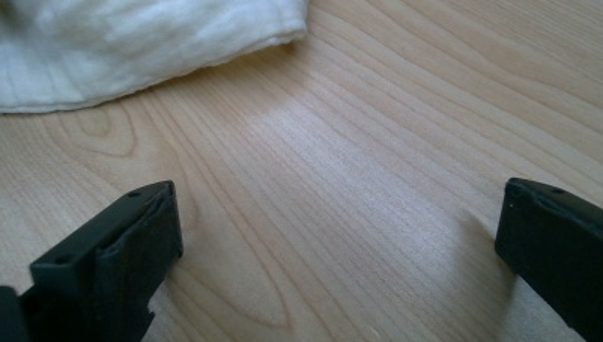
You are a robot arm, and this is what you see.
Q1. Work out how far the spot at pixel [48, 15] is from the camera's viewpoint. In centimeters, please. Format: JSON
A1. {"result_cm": 10.4}

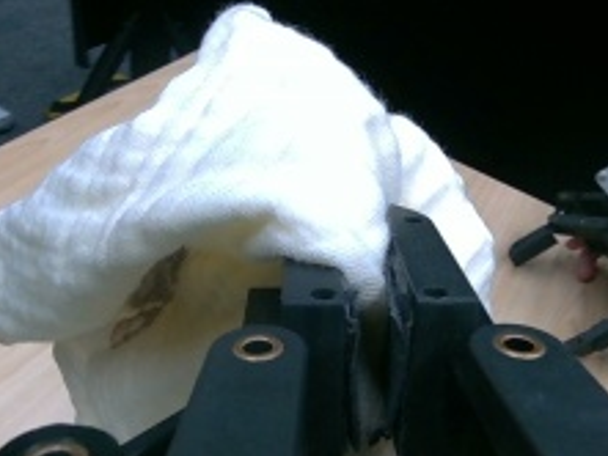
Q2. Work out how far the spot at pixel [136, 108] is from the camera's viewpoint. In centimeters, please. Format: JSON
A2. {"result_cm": 60.2}

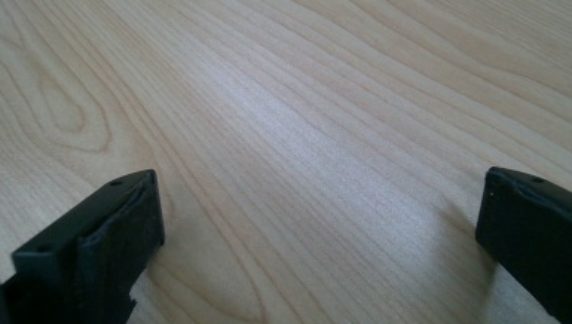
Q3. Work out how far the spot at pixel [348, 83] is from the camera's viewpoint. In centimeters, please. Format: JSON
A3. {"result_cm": 12.0}

